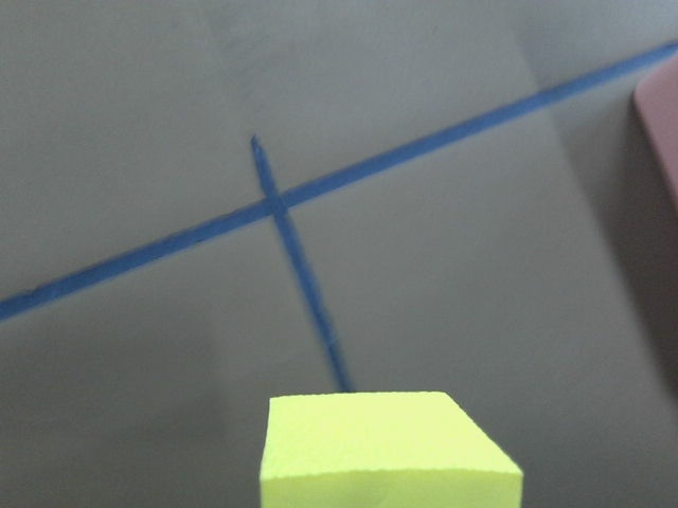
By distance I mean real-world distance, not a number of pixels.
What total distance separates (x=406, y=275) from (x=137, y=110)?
7.02 inches

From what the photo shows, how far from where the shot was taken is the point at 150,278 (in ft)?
0.870

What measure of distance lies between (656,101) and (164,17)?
30.4 cm

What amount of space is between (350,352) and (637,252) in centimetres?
19.9

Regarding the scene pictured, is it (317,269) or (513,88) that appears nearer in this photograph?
(317,269)

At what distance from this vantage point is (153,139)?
0.898 feet

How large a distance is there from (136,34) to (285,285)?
0.165 metres

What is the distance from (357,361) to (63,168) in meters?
0.192

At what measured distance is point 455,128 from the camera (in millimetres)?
305

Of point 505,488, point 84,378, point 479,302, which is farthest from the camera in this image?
point 479,302

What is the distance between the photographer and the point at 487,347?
0.964 ft

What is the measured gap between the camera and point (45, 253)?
0.846 feet

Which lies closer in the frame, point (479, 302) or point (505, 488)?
point (505, 488)

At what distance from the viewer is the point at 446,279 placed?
0.964 ft

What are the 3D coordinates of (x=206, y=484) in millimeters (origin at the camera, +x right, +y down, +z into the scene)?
(-70, 120, 259)

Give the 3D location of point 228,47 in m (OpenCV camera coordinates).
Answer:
(-0.065, -0.122, 0.287)

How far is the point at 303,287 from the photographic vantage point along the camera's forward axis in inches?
10.97

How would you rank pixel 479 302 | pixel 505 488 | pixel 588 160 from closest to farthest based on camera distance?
pixel 505 488
pixel 479 302
pixel 588 160

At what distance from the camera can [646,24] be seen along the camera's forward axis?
33.8 centimetres

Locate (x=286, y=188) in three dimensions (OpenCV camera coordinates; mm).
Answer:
(-30, -39, 283)

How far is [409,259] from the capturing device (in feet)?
0.956

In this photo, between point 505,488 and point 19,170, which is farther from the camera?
point 19,170

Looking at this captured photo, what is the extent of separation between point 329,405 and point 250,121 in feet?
0.627
